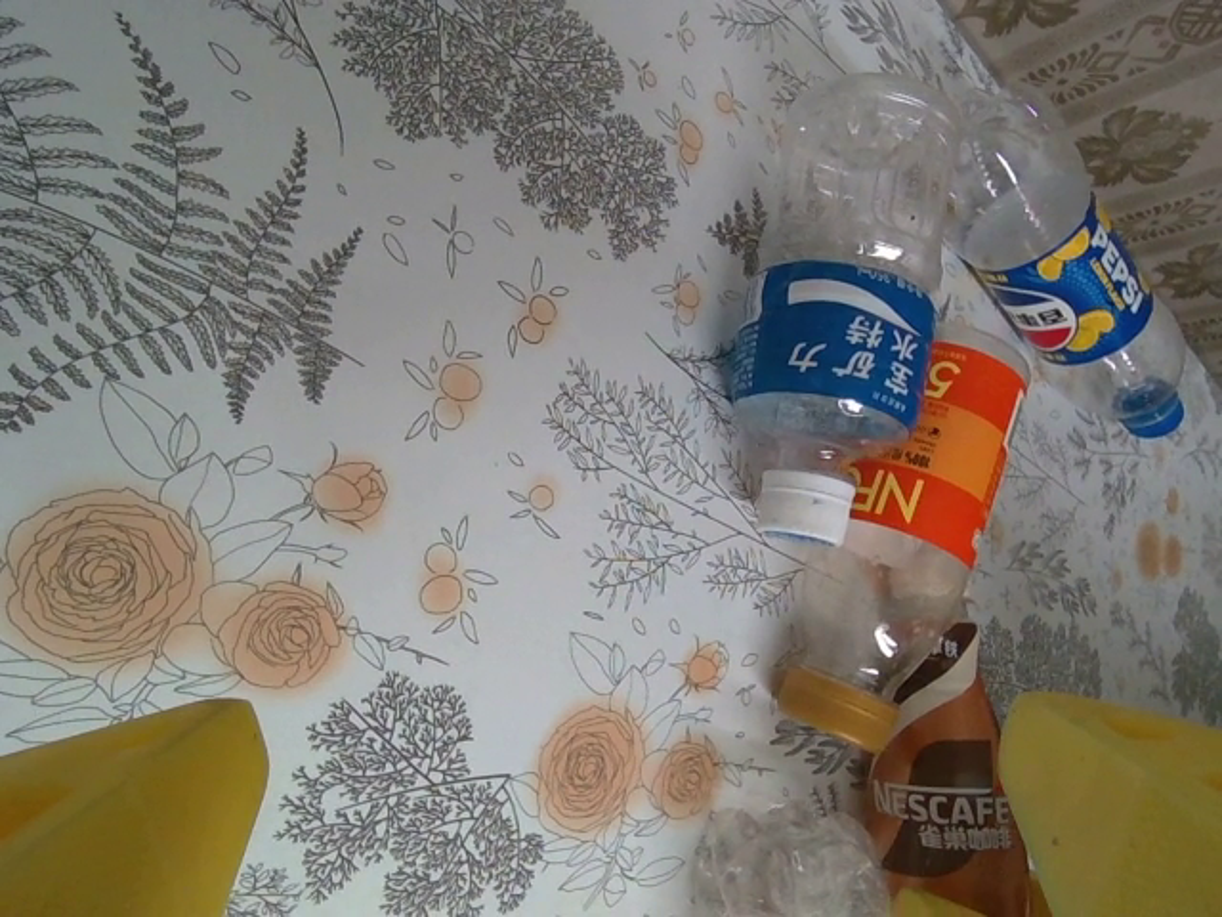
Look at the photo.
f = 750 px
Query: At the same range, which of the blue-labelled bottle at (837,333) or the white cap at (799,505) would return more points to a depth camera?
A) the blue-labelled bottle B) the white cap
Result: A
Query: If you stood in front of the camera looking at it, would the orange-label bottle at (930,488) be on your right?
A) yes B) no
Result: B
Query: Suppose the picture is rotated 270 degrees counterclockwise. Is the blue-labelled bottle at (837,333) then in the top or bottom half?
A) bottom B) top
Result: A
